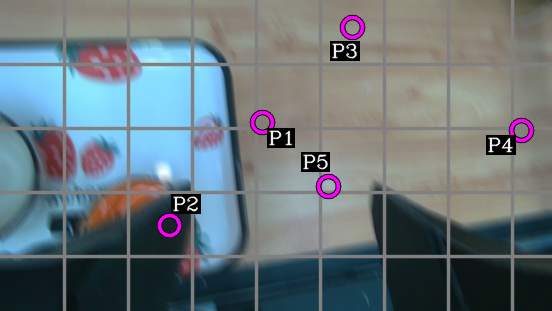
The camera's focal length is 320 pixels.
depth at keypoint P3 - 433 millimetres
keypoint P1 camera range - 394 millimetres
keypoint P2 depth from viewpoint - 117 millimetres
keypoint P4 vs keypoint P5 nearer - keypoint P5
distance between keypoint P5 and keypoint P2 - 311 millimetres
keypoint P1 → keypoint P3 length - 188 millimetres
